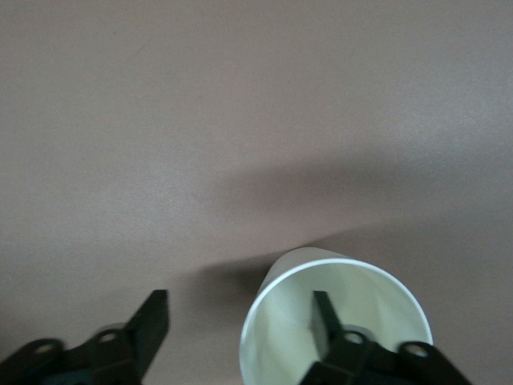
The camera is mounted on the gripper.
left or right of the gripper, the cup? right
Along the gripper's pointing direction, would the cup lie beyond a 9.4 millimetres advance? yes
